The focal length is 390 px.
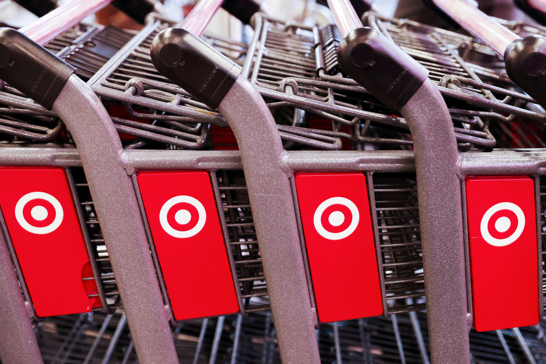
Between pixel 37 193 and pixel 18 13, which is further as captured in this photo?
pixel 18 13

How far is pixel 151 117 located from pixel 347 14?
22.7 inches

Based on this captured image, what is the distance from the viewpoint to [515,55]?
71cm

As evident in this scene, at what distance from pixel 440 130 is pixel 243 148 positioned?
389mm

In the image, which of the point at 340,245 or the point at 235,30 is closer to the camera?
the point at 340,245

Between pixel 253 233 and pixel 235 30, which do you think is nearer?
pixel 253 233

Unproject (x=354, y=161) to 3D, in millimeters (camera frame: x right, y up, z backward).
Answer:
(171, 43, -832)

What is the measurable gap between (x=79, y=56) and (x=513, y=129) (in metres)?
1.70

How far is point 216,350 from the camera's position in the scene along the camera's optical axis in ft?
4.44

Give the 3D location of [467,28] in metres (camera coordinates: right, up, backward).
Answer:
(0.60, 0.47, -1.21)

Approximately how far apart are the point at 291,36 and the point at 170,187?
3.23 ft

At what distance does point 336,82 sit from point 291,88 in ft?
0.47

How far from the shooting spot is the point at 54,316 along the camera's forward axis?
1559 millimetres

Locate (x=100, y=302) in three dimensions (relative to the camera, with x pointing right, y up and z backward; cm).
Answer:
(-45, -31, -102)

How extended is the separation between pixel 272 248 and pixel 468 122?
54 cm

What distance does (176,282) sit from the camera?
92 cm

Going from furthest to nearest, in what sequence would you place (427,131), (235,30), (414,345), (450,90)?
1. (235,30)
2. (414,345)
3. (450,90)
4. (427,131)

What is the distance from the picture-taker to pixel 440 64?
4.09 feet

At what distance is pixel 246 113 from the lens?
30.5 inches

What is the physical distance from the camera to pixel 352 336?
1466mm

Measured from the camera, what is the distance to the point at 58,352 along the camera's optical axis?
1349 millimetres

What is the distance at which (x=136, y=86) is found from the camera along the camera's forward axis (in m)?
0.89

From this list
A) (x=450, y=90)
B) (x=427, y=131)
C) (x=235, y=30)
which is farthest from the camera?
(x=235, y=30)
